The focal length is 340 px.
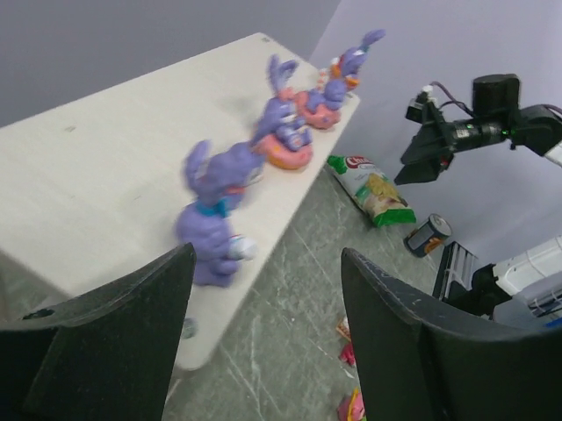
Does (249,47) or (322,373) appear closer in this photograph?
(249,47)

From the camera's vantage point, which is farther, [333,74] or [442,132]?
[442,132]

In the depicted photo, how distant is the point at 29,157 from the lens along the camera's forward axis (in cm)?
22.2

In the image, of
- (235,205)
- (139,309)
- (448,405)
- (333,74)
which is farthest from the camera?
(333,74)

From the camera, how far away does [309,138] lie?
342 mm

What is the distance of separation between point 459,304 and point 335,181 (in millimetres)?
462

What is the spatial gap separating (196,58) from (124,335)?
392 millimetres

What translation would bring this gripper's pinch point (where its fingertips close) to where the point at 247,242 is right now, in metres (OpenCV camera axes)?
(-0.013, 0.000, 0.054)

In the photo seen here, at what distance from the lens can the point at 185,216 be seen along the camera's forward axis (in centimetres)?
18.6

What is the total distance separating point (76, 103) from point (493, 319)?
103.7 centimetres

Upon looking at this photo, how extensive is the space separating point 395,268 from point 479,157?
0.402 m

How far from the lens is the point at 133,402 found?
0.090 metres

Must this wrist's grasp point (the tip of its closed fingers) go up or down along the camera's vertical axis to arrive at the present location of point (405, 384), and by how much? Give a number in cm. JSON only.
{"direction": "down", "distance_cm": 1.8}

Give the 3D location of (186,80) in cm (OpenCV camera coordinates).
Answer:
(-10.0, -14.2, 36.6)

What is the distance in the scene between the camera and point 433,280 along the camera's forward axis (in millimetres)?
921

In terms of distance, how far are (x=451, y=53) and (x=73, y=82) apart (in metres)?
0.862

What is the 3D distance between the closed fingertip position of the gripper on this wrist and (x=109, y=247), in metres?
0.113

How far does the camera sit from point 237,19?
2.179 feet

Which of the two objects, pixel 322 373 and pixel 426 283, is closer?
pixel 322 373

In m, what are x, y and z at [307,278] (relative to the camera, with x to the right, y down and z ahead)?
(0.060, 0.140, 0.732)

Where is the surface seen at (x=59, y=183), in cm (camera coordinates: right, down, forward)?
(-14.2, -1.9, 22.0)

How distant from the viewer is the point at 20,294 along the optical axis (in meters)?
0.478

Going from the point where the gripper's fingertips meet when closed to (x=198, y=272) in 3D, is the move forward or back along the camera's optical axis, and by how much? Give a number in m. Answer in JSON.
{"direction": "forward", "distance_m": 0.058}

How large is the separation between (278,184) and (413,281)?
2.258ft

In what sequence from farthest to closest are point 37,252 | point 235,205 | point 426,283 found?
point 426,283, point 235,205, point 37,252

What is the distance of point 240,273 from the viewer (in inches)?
9.29

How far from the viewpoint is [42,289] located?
186mm
